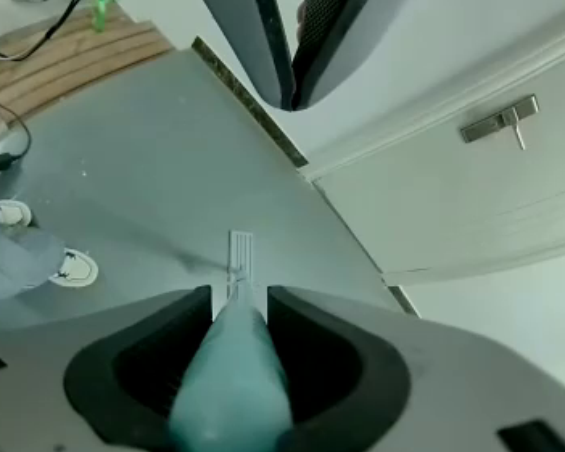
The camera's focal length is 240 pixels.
1. What's the range from the camera to pixel (205,201)?
(a) 1.995 meters (b) 3.664 meters (c) 1.087 meters
(c) 1.087 meters
2. What's the range from the camera to pixel (416,5)?
(a) 1.321 meters (b) 0.353 meters (c) 0.683 meters
(c) 0.683 meters
3. What's the range from the camera to pixel (343,92)?
(a) 0.323 meters (b) 1.090 meters (c) 2.003 meters (d) 0.593 meters
(b) 1.090 meters
4. What's the range from the camera to pixel (377,301)?
(a) 1.933 meters (b) 1.014 meters
(a) 1.933 meters
5. What's the range from the camera to pixel (435,299)?
(a) 4.343 meters (b) 2.976 meters (c) 6.336 meters (d) 2.040 meters
(d) 2.040 meters
6. What's the range from the camera to pixel (311,44)?
(a) 0.093 meters (b) 0.138 meters
(a) 0.093 meters
7. Is pixel (203,123) less than 2.6 meters out from the lens?
(a) No (b) Yes
(b) Yes
